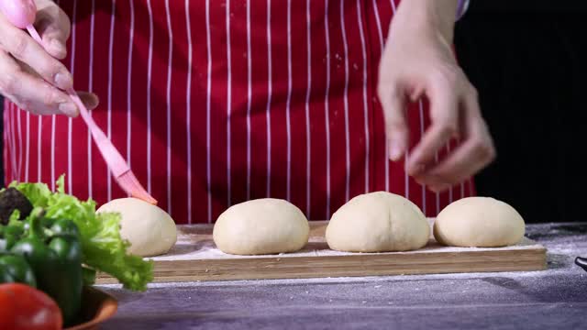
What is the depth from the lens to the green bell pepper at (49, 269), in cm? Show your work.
Edge pixels: (8, 233), (74, 318)
Actual span parallel to the image plane ≈ 7.0 cm
Span in pixels = sqrt((74 - 8)^2 + (318 - 233)^2) = 108 px
Focal length ≈ 1420 px
Depth = focal length * actual span / span in pixels = 1420 * 7.0 / 108 = 92.0 cm
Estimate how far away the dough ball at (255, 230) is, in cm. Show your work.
Edge pixels: (212, 230), (309, 224)
Actual span parallel to the image plane ≈ 8.1 cm
Span in pixels = sqrt((309 - 212)^2 + (230 - 224)^2) = 97 px
Depth = focal length * actual span / span in pixels = 1420 * 8.1 / 97 = 118.6 cm
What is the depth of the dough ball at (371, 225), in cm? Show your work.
Edge pixels: (324, 234), (431, 229)
Actual span parallel to the image plane ≈ 8.9 cm
Span in pixels = sqrt((431 - 324)^2 + (234 - 229)^2) = 107 px
Depth = focal length * actual span / span in pixels = 1420 * 8.9 / 107 = 118.1 cm
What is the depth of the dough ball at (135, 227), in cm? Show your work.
Edge pixels: (119, 198), (163, 254)
Actual span parallel to the image plane ≈ 6.0 cm
Span in pixels = sqrt((163 - 119)^2 + (254 - 198)^2) = 71 px
Depth = focal length * actual span / span in pixels = 1420 * 6.0 / 71 = 120.0 cm
